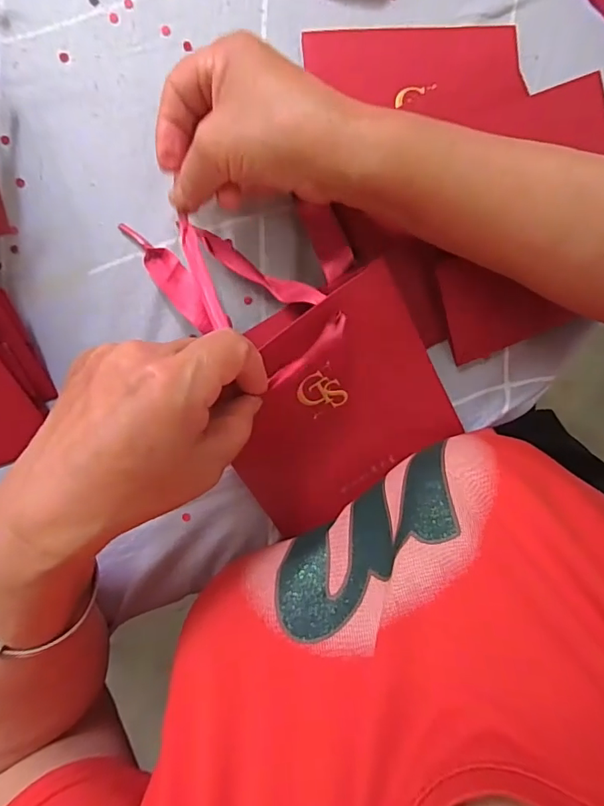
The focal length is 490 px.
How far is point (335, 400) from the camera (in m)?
0.282
